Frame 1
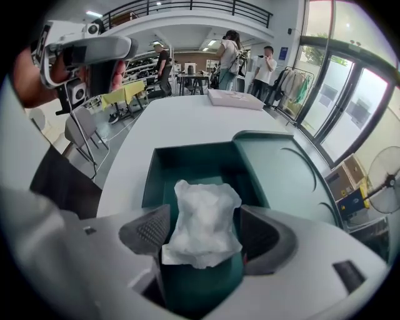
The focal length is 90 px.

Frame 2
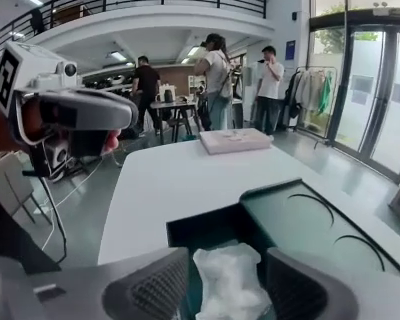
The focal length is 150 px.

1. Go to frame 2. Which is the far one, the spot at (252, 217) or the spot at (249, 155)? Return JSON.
{"estimate": "spot at (249, 155)"}
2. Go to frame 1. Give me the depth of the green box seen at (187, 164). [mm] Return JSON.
{"estimate_mm": 175}
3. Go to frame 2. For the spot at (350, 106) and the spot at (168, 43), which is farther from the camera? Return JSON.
{"estimate": "spot at (168, 43)"}
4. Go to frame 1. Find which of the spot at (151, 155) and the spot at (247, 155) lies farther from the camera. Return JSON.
{"estimate": "spot at (151, 155)"}
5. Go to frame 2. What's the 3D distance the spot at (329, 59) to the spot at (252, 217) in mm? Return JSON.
{"estimate_mm": 3799}
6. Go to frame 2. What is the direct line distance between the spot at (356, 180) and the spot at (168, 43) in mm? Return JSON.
{"estimate_mm": 6393}
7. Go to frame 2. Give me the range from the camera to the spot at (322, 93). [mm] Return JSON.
{"estimate_mm": 2074}
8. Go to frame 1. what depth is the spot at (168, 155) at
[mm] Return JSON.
{"estimate_mm": 152}
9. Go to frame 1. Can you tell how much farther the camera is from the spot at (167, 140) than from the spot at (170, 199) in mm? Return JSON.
{"estimate_mm": 87}
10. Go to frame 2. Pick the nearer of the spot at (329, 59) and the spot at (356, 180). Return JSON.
{"estimate": "spot at (356, 180)"}
